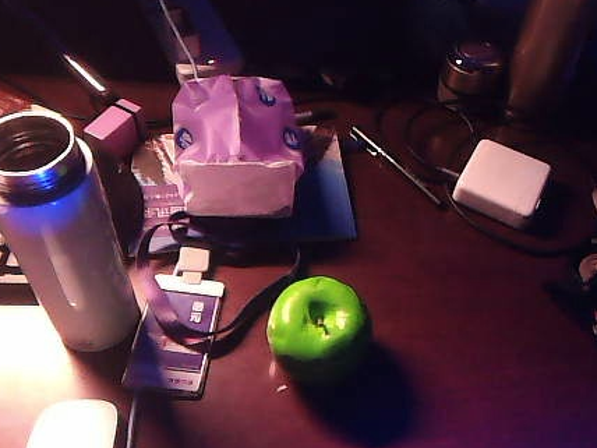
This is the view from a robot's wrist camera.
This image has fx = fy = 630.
Could you estimate how far the spot at pixel (495, 290) is from the camera? [inches] 22.3
What's the distance from my viewpoint to the spot at pixel (416, 274)? [inches] 22.7
Camera distance of the spot at pixel (342, 260)? [inches] 23.1
Between the spot at pixel (416, 274) and the spot at pixel (265, 247), how far is it? [inches] 5.6
Give the 3D distance separating the spot at pixel (342, 260) and the spot at pixel (230, 85). [inches] 7.7
Camera-to-spot at pixel (230, 85) range? [inches] 23.7
For this image, determine the depth of the spot at pixel (265, 247). [inches] 23.2
